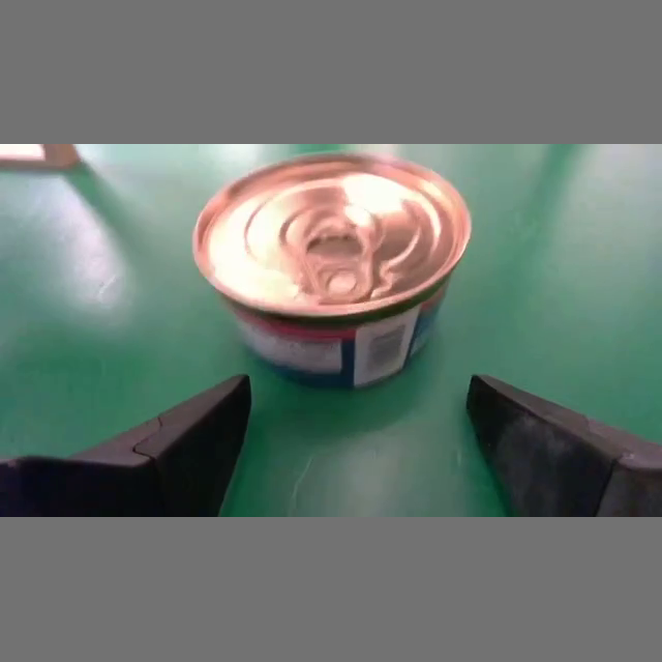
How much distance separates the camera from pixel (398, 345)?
Roughly 103 mm
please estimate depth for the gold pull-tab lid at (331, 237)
Roughly 104 mm
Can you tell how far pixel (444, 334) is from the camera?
Roughly 129 mm
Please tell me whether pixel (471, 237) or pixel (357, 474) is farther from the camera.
Pixel (471, 237)
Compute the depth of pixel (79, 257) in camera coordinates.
Roughly 169 mm
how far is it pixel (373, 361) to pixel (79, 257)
Roughly 163 mm
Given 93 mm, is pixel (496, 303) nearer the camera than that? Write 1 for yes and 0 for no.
0
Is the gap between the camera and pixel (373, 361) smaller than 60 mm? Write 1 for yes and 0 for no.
0
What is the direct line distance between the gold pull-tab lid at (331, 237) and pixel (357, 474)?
Roughly 72 mm
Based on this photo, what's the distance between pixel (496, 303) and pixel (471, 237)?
Roughly 45 mm
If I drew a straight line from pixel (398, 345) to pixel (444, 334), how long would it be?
Roughly 35 mm
